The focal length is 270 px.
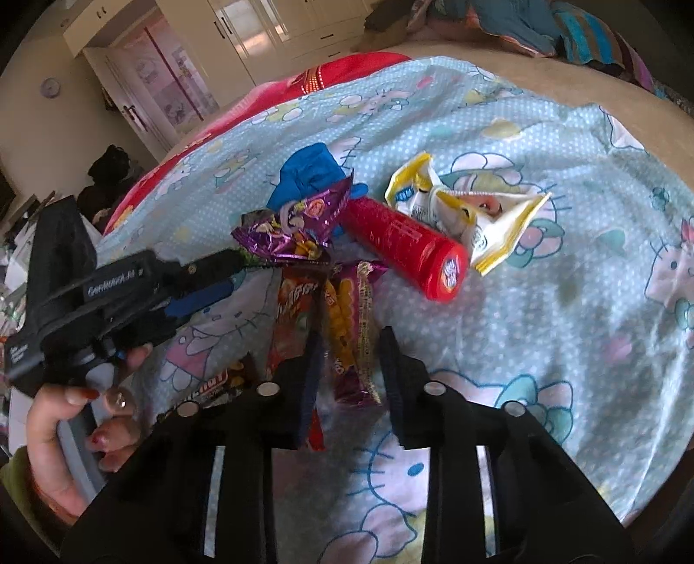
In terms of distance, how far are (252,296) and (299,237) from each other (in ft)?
0.194

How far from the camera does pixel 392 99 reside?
315 mm

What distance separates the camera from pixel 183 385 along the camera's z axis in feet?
0.468

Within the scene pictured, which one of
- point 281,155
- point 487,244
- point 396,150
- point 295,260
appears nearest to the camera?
point 487,244

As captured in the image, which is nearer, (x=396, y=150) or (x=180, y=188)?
(x=396, y=150)

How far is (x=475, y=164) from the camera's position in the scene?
17.9cm

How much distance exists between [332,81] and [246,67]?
2176 millimetres

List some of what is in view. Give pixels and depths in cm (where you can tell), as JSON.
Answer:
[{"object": "pale blue cartoon-cat blanket", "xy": [541, 312], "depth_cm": 10.9}, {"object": "crumpled blue bag", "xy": [308, 173], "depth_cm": 16.9}, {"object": "red tube", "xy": [403, 247], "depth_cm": 13.2}, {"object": "torn yellow-and-white wrapper", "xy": [472, 212], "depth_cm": 13.6}, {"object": "red blanket", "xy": [278, 93]}, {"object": "purple wrapper", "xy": [299, 225], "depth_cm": 14.6}]

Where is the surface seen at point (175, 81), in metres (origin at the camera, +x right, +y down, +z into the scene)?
(-2.094, -2.379, 2.098)

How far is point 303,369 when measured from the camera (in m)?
0.089

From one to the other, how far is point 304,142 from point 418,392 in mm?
297

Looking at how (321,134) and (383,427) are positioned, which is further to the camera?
(321,134)

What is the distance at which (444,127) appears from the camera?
20.2cm

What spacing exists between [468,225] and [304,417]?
12.3 cm

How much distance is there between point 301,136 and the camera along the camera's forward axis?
307mm

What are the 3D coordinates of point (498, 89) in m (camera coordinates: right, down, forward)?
(0.204, -0.252, 0.250)

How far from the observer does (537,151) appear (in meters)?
0.162

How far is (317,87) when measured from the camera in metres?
0.460
